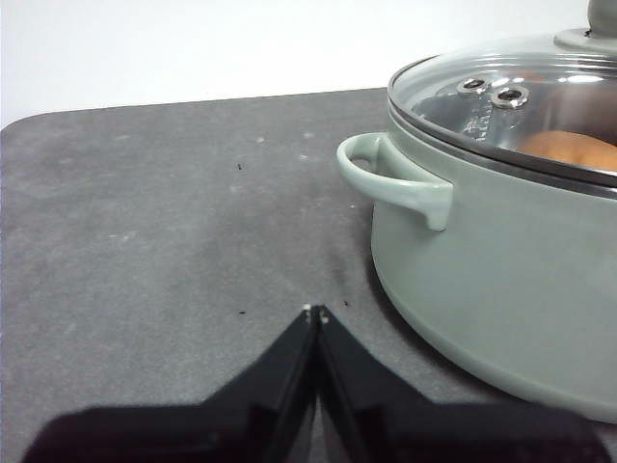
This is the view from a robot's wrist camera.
If I'm looking through this camera, how far away is the spot at pixel x=439, y=389, in m?
Answer:
Maybe 0.250 metres.
Which is nearer to the camera, would you say: the spot at pixel x=20, y=271 or the spot at pixel x=504, y=269?
Answer:
The spot at pixel x=504, y=269 is in front.
So how far away from us is the spot at pixel x=171, y=390 in this picture, in m?
Answer:
Roughly 0.255 metres from the viewpoint.
is the spot at pixel x=437, y=350 more distant from the lens than the spot at pixel x=277, y=425
Return a boolean.
Answer:
True
Tell me if the spot at pixel x=203, y=125 is nearer to the camera than 0.3 metres. Return a boolean.
Answer:
False
